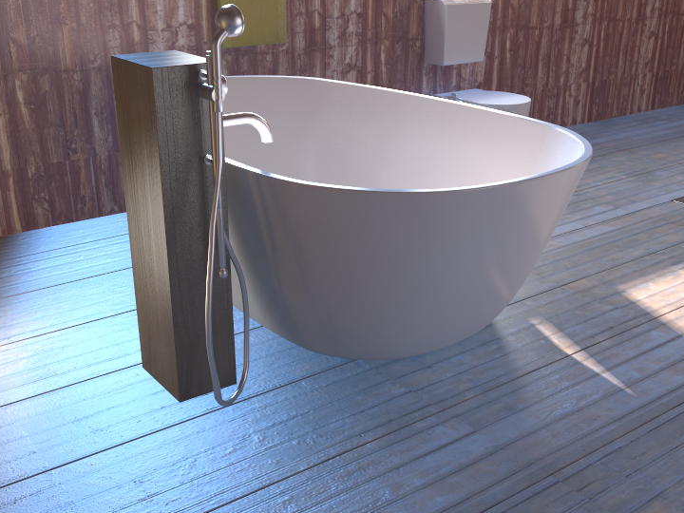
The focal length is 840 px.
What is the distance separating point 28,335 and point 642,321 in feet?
6.95

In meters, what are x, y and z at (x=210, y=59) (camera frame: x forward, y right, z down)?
(2.12, -0.33, -0.49)

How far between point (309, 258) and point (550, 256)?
1.54 metres

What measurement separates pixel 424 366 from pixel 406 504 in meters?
0.70

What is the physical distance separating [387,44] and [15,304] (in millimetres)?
2595

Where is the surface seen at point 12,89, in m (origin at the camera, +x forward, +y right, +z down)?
(3.63, -1.41, -0.71)

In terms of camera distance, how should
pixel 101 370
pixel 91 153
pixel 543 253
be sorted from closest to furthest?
pixel 101 370 < pixel 543 253 < pixel 91 153

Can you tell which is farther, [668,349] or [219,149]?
[668,349]

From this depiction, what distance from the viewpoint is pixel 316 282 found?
7.91 ft

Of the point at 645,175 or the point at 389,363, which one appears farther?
the point at 645,175

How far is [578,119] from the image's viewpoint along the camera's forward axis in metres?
5.93

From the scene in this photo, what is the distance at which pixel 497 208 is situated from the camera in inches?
89.4

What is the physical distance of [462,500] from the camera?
2019mm

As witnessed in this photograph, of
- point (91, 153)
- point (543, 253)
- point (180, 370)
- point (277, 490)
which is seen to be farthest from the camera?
point (91, 153)

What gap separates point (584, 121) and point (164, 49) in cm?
324

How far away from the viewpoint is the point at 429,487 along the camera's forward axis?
2.06 m

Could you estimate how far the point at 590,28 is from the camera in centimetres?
572

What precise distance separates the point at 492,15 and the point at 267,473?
3808 millimetres

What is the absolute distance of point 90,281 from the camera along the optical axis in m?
3.28

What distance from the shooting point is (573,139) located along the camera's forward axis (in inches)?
107

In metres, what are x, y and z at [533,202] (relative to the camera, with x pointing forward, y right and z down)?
(2.35, 0.53, -0.15)

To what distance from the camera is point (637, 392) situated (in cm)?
250

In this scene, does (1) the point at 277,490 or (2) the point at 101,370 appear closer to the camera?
(1) the point at 277,490
